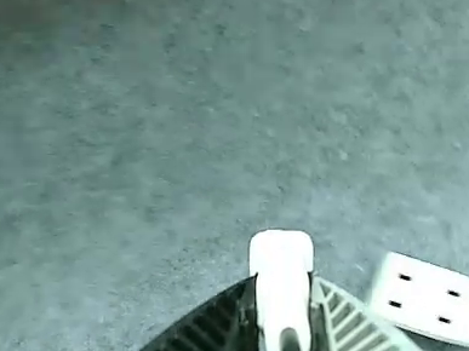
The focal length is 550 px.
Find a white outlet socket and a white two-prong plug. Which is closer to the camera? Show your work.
White outlet socket: pixel (435, 299), depth ~ 23.0 cm
White two-prong plug: pixel (281, 258), depth ~ 13.0 cm
Comparison: 13.0 < 23.0
Closer: white two-prong plug
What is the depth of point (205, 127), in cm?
26.1
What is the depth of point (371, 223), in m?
0.253
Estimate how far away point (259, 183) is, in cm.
25.7
